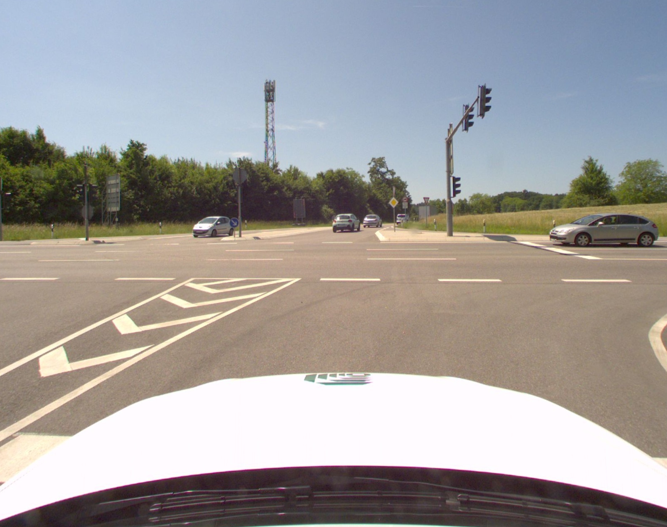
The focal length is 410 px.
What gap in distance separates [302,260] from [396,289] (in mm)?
5978

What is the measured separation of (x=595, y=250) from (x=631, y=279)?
7.36m

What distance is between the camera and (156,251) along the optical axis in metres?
18.4

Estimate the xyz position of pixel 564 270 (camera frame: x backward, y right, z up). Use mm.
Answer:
(-11490, 6457, -140)

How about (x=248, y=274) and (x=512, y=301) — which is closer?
(x=512, y=301)

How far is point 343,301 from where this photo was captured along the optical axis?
7.60 metres

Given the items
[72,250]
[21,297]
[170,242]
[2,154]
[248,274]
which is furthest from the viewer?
[2,154]

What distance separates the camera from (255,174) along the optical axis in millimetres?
58082

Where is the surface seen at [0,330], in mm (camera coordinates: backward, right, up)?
(-5865, -4708, -912)

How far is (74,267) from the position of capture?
13224 mm

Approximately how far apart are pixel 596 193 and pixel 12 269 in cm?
8507

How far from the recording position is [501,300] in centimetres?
762

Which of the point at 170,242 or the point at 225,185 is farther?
the point at 225,185

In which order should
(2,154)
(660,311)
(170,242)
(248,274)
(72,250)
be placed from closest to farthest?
(660,311), (248,274), (72,250), (170,242), (2,154)

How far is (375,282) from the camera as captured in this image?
975 centimetres

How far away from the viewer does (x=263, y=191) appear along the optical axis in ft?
194

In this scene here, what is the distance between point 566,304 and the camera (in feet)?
23.7

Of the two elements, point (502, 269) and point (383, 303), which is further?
point (502, 269)

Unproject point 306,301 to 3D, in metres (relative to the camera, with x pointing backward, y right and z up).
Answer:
(-7.63, -0.49, -0.68)

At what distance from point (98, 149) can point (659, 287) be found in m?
58.6

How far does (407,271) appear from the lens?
37.7 ft

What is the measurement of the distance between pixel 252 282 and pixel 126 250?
41.1 ft

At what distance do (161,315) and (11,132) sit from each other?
56.3 meters
